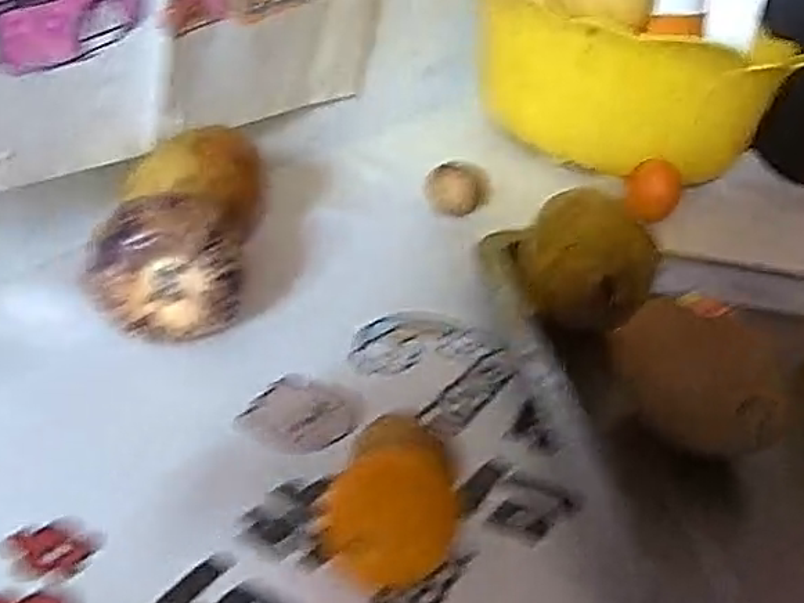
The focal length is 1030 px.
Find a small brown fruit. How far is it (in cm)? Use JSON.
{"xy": [696, 372], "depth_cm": 31.7}
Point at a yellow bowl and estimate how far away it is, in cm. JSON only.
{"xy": [605, 98], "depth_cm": 53.2}
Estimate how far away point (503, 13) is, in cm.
54.2
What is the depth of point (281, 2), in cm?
42.9
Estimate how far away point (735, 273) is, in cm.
47.5
